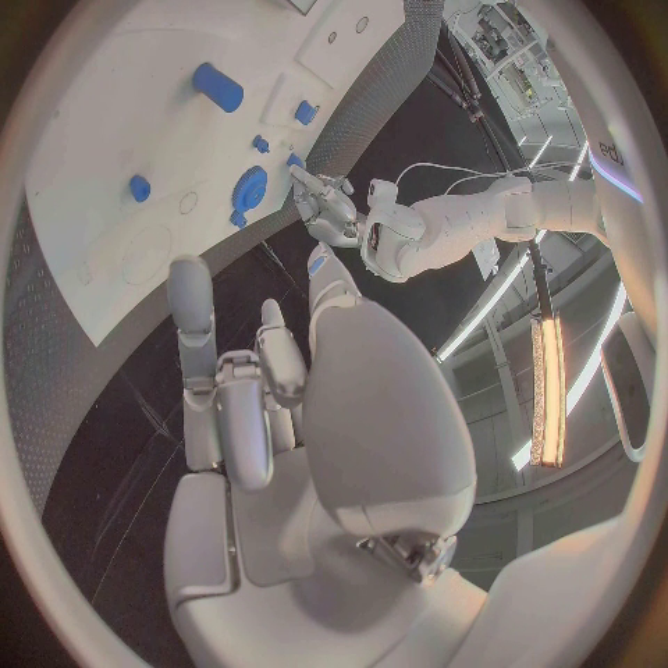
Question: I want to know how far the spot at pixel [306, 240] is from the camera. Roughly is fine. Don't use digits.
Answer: one hundred eleven centimetres

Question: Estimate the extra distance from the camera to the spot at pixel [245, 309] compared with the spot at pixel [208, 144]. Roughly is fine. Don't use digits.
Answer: seventy-seven centimetres

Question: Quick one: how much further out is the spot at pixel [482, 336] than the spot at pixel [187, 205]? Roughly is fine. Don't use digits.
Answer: two hundred eight centimetres

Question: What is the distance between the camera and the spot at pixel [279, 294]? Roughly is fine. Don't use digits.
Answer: one hundred nine centimetres

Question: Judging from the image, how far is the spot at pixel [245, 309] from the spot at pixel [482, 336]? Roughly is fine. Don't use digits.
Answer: three hundred two centimetres

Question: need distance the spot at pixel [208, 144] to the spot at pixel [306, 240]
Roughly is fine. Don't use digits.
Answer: one hundred four centimetres

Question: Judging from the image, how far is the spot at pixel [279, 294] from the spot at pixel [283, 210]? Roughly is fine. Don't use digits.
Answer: sixty-eight centimetres

